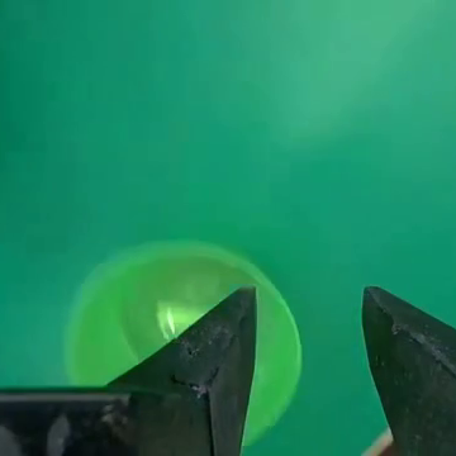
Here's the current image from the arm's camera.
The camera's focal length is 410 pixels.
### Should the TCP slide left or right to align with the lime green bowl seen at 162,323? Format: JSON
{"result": "left"}

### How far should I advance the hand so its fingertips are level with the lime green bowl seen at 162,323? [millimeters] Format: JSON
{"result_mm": 127}

